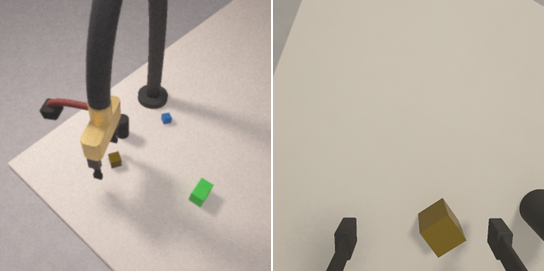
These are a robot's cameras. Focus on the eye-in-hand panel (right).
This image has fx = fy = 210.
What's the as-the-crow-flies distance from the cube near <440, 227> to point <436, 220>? 0.6cm
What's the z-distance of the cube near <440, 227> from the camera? 16.2cm
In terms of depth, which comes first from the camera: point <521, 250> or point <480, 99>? point <480, 99>
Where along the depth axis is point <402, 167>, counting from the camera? 18.1cm
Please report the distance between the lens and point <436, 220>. 16.3cm
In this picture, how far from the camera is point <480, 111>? 17.2cm
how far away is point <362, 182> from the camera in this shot 18.4cm
